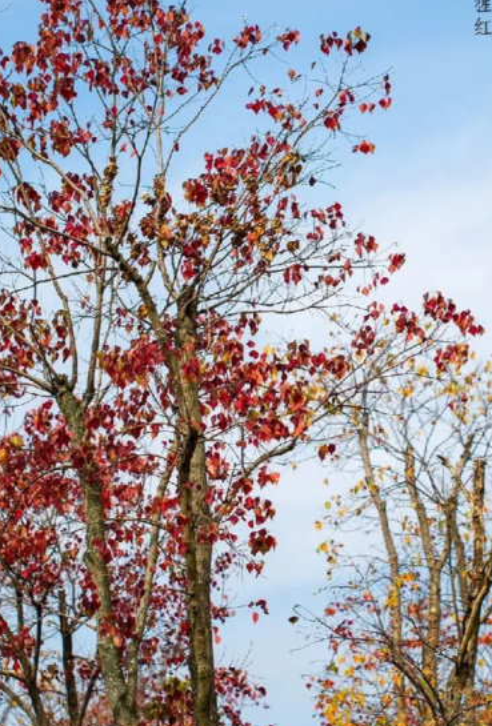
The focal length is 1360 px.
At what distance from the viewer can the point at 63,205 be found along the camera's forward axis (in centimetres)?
1342

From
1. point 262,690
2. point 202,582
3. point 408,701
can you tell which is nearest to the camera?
point 202,582

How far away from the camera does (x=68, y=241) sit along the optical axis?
1330 centimetres

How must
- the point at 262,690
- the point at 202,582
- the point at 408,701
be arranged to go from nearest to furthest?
the point at 202,582
the point at 262,690
the point at 408,701

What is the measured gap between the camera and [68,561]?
14.5 m

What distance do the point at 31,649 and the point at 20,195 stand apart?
4.66 metres

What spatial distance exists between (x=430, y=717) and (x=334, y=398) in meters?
8.11

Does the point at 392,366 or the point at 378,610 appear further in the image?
the point at 378,610

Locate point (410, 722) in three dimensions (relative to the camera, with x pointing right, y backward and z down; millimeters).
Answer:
(2308, -19121, 5058)

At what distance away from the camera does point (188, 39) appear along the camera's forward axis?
13.3 metres

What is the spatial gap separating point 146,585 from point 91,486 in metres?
1.42

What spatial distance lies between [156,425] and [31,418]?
1.78 meters

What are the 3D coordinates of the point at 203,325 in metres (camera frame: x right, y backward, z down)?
(-0.41, -13.07, -0.36)

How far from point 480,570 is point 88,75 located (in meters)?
6.28

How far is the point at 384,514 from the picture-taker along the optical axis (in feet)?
65.9

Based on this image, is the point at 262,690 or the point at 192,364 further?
the point at 262,690

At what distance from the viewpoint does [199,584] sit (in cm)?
1210

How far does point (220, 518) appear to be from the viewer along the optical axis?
12.4 meters

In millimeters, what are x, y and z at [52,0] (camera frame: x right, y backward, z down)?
(-1859, -13157, -3495)

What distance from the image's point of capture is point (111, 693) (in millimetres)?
12540

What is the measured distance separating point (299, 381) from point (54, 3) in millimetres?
4368

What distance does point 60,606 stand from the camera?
556 inches

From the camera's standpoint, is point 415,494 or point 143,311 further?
point 415,494
